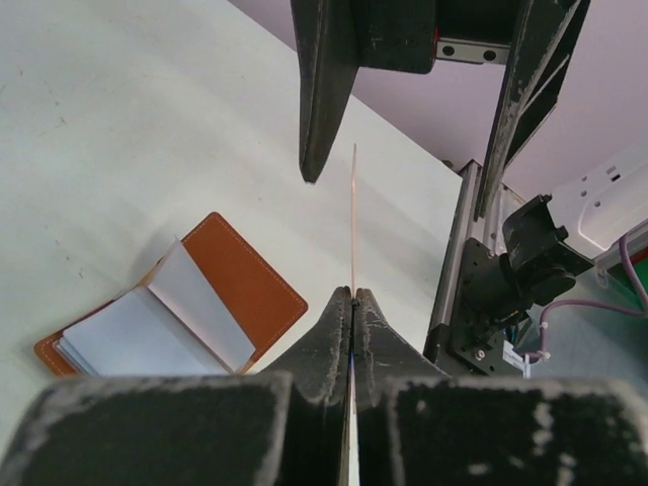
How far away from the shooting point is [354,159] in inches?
22.30

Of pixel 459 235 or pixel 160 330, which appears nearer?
pixel 160 330

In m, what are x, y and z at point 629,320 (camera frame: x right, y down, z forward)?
(0.507, 0.129, 0.679)

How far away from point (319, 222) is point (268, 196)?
0.06 meters

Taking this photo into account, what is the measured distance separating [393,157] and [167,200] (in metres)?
0.34

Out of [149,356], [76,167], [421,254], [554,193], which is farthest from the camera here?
[421,254]

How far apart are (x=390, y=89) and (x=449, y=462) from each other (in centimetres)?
75.1

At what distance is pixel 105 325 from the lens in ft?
0.98

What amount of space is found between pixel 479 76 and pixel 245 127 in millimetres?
386

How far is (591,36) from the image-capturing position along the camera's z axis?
0.57 m

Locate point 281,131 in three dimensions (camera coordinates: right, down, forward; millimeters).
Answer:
(-50, -136, 533)

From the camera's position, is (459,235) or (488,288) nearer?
(488,288)

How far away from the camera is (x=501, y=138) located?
0.15m

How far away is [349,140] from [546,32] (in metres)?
0.46

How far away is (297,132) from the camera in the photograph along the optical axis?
0.55 metres

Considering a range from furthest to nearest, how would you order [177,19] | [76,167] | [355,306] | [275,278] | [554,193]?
[177,19]
[554,193]
[76,167]
[275,278]
[355,306]

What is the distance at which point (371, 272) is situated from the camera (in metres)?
0.47

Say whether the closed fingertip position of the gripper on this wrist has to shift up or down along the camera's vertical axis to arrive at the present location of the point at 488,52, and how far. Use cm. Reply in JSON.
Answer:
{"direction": "up", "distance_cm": 10.9}

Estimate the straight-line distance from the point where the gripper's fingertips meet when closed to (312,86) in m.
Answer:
0.09

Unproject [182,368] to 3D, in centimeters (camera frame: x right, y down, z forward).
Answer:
(-9.7, 8.7, 30.9)

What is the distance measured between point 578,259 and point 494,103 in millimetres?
366

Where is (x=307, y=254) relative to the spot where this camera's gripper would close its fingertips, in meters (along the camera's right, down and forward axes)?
(-0.026, -0.007, 0.289)

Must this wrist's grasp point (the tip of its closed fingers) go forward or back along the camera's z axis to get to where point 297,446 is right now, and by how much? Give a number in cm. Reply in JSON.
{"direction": "back", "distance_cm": 10.8}

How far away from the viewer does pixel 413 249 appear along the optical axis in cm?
52.4

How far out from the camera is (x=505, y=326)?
1.620 feet

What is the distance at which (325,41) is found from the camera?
0.17 meters
